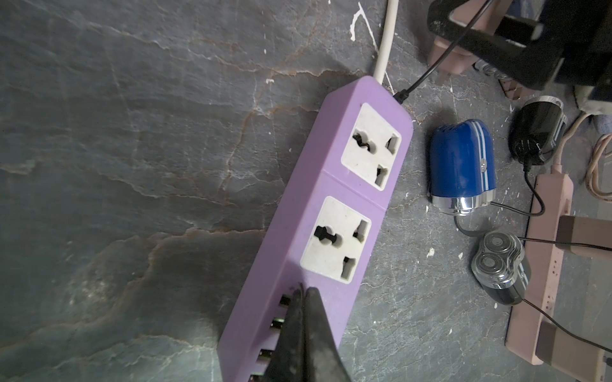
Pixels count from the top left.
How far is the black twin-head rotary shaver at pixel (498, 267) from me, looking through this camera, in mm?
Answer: About 205 millimeters.
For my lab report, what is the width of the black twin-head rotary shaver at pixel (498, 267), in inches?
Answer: 2.4 inches
